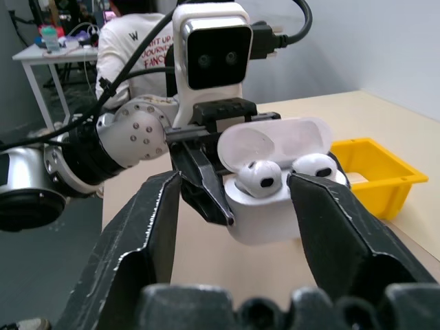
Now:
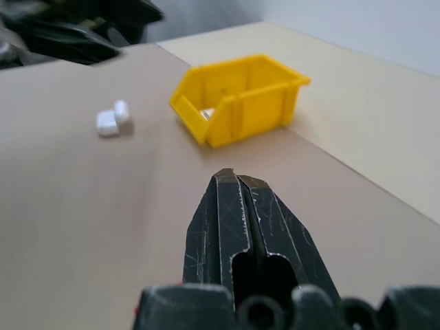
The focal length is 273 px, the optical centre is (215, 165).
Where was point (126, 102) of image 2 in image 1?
hidden
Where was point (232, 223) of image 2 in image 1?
on the gripper
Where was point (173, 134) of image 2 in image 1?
hidden
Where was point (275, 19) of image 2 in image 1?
[374, 93]
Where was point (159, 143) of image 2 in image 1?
hidden
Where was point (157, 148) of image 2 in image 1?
hidden
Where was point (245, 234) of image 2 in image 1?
on the gripper
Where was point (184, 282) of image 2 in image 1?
on the gripper
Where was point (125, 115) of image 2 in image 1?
hidden
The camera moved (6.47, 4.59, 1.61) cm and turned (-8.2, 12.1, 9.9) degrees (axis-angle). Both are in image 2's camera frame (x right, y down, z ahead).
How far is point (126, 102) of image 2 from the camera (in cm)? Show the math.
Match in image 1: hidden, so can't triangulate
Estimated depth ≈ 47.0 cm
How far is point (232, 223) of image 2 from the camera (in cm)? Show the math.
Match in image 1: it moves with the camera, so can't triangulate
Estimated depth ≈ 6.4 cm
